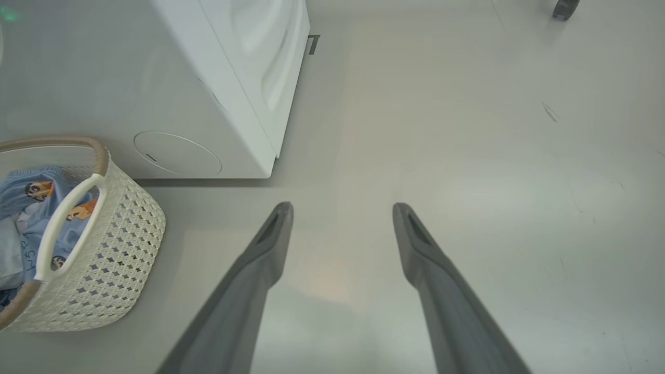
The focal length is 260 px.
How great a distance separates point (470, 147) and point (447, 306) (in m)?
0.392

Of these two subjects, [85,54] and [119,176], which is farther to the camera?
[119,176]

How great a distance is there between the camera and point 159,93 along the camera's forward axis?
0.250 metres

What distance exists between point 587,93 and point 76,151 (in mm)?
783

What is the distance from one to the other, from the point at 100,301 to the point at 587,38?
929 mm

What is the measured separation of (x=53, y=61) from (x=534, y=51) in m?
0.731

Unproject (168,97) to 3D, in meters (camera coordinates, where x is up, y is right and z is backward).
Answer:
(0.111, -0.167, -0.254)

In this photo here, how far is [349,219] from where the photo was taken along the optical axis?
360 mm

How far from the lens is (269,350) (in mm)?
292

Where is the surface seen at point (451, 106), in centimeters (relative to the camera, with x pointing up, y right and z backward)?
(17.6, 20.7, -44.0)

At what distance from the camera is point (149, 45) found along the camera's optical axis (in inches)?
8.18

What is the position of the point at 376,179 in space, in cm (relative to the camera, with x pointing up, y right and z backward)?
(4.1, 6.8, -38.6)

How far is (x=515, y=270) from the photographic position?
0.298 meters

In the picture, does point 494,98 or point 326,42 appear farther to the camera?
point 326,42

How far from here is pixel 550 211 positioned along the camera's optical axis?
1.068 ft

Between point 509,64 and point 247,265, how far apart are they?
24.10 inches

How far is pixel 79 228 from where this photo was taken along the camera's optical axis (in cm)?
29.5

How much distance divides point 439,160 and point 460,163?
29 mm

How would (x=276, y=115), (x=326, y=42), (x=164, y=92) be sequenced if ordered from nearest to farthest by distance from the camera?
(x=164, y=92), (x=276, y=115), (x=326, y=42)

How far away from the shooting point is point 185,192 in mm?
424

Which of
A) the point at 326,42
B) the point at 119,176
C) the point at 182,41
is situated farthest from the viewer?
the point at 326,42

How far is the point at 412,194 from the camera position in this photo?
0.367 metres
